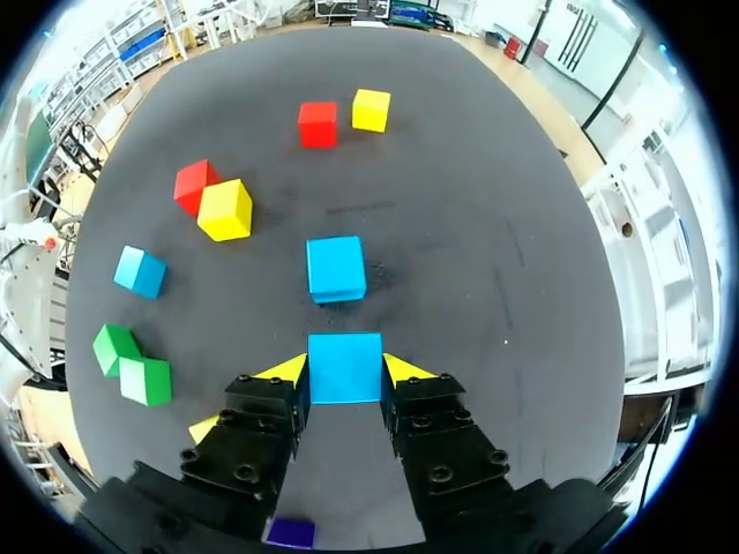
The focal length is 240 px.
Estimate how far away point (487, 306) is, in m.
0.15
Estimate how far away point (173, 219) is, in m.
0.17
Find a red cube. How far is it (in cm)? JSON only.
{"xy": [316, 120], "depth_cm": 16.8}
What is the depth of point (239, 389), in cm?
6.5
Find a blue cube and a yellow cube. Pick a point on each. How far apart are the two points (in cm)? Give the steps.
Blue cube: at (335, 260), depth ≈ 13.0 cm
Yellow cube: at (224, 216), depth ≈ 13.8 cm
Offset in the image plane ≈ 7.8 cm
Depth offset = 13.8 - 13.0 = 0.8 cm
Total distance = sqrt(offset in the image plane^2 + depth offset^2) = sqrt(7.8^2 + 0.8^2) = 7.8 cm
